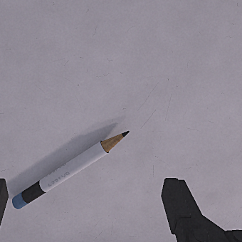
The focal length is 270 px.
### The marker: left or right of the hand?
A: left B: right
A

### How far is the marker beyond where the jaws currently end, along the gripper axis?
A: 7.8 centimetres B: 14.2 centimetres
A

